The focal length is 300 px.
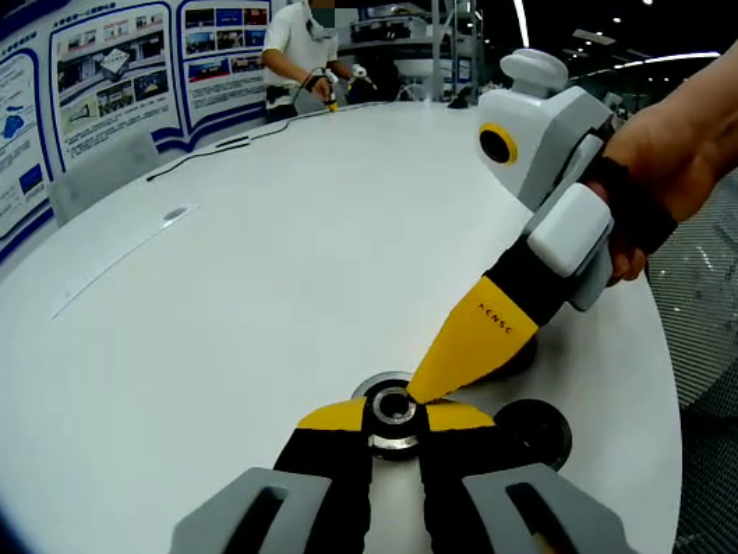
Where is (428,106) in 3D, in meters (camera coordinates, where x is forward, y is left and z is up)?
(1.192, -0.269, 0.790)

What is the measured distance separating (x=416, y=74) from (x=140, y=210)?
2.490 m

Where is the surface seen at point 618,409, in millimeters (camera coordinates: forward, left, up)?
(113, -143, -80)

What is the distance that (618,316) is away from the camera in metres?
0.167

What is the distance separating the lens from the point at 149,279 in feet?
0.837

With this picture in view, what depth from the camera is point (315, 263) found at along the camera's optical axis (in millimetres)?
254

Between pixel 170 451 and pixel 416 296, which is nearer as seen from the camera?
pixel 170 451

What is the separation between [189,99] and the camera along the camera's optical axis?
159.5 centimetres

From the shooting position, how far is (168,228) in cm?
35.3

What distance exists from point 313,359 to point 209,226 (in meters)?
0.259

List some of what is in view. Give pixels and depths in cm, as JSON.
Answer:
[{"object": "small metal wheel", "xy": [395, 405], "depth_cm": 12.3}]

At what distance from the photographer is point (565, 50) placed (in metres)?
3.443

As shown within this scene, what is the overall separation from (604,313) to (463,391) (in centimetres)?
13.4

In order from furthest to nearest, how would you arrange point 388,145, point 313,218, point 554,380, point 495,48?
point 495,48, point 388,145, point 313,218, point 554,380

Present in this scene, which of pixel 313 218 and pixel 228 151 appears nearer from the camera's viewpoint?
pixel 313 218

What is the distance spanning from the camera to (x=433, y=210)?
1.043ft

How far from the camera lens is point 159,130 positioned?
4.938 feet

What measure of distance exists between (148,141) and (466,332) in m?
1.125
